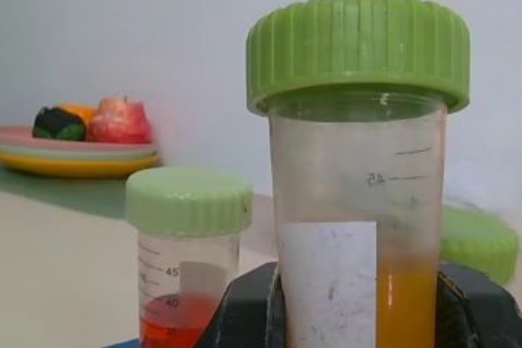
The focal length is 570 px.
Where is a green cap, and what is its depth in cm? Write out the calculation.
Position in the image: (175, 201)
Edge pixels: (126, 202), (251, 202)
Span in the image = 251 - 126 = 125 px
True span ~ 3.3 cm
Depth = focal length * true span / span in the image = 570 * 3.3 / 125 = 15.0 cm
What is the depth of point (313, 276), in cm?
7.8
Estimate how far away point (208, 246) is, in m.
0.146
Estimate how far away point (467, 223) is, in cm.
13.5
